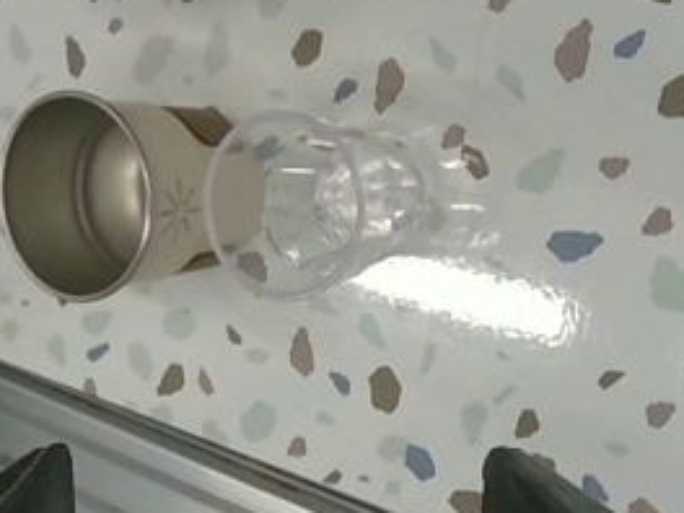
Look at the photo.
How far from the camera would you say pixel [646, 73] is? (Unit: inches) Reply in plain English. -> The picture puts pixel [646, 73] at a depth of 13.9 in.
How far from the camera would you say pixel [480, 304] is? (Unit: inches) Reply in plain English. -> The picture puts pixel [480, 304] at a depth of 15.3 in.
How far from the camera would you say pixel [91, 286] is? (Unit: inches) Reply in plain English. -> The picture puts pixel [91, 286] at a depth of 15.4 in.
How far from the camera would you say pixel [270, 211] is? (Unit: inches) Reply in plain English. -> The picture puts pixel [270, 211] at a depth of 17.0 in.
